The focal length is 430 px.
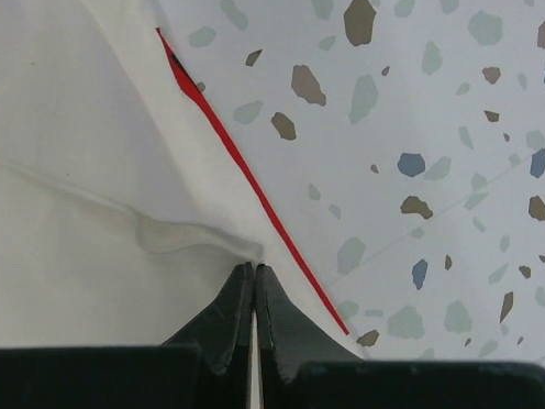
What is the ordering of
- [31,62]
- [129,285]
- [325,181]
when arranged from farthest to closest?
[325,181] > [129,285] > [31,62]

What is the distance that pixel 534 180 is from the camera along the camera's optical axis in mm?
241

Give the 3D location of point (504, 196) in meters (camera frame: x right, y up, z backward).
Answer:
(0.125, 0.004, -0.236)

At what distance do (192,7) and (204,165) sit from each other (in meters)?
0.063

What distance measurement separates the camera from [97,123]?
0.536 feet

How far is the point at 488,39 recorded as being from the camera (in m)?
0.220

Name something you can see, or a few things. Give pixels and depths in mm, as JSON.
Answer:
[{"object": "white cloth", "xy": [30, 174], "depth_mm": 159}]

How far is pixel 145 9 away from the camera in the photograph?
0.164 m

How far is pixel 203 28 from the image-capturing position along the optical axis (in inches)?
6.94

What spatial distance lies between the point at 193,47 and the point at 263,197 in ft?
0.222

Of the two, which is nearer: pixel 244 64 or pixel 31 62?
pixel 31 62

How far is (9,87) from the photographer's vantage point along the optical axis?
6.03 inches

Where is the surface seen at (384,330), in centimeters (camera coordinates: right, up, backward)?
(5.8, -6.5, -22.2)

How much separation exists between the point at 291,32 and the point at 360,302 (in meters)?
0.131

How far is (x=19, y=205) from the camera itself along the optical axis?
6.28 inches

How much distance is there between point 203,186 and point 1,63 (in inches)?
3.33

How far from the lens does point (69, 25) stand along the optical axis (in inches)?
6.17

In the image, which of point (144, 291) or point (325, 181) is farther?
point (325, 181)
